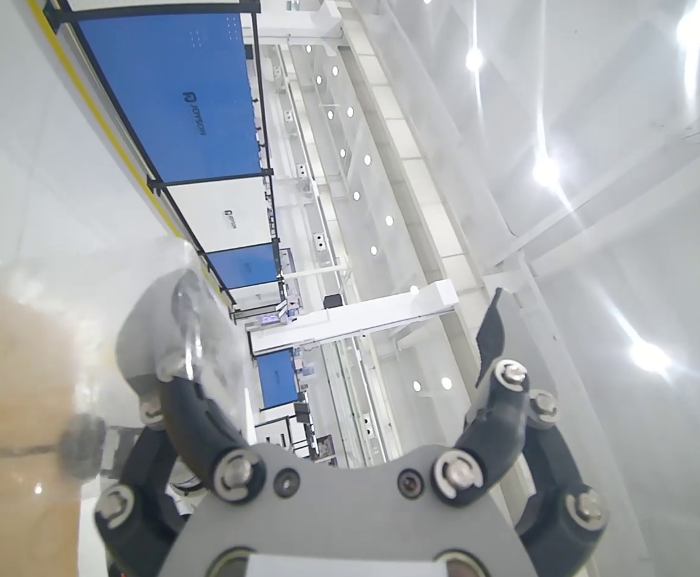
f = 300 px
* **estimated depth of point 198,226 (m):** 3.3
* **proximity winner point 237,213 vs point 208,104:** point 208,104
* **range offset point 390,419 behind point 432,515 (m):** 7.7
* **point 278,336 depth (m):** 6.0
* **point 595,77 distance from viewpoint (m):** 3.2
